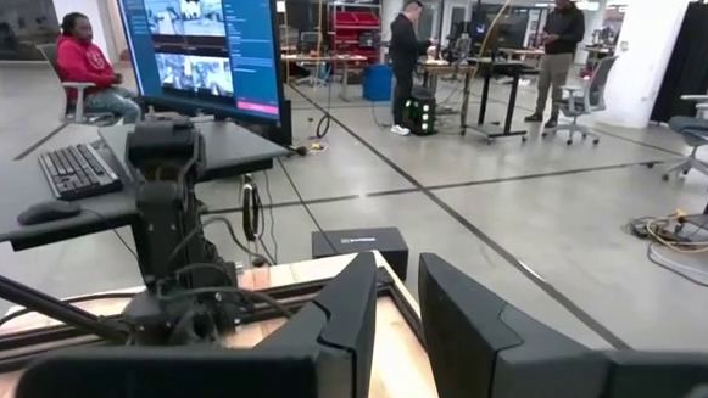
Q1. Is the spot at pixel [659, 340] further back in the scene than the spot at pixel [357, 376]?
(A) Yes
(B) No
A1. A

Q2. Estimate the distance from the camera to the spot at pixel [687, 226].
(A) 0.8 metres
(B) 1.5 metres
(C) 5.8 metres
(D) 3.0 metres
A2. D

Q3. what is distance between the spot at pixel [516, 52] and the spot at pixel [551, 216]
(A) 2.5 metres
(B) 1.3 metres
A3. A

